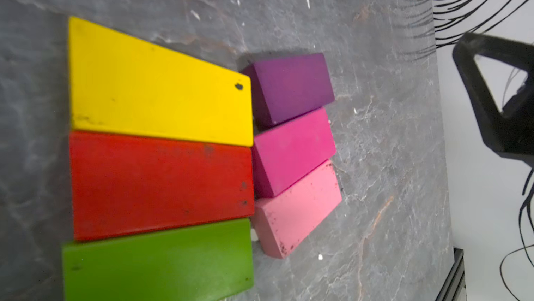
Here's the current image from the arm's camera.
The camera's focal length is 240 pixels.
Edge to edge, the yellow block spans 1.2 inches.
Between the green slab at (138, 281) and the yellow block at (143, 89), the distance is 2.3 inches.
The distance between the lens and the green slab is 3.0 inches.
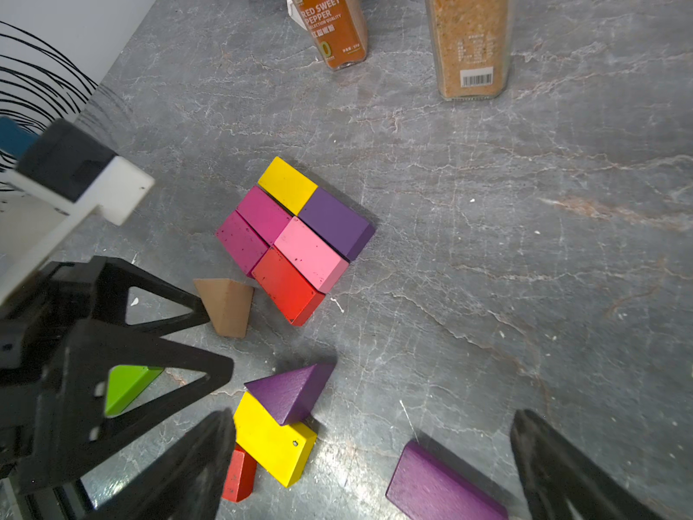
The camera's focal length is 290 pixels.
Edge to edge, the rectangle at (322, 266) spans 1.1 inches.
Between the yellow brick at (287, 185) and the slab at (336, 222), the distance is 2.5 inches.
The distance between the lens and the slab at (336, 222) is 8.9 inches.
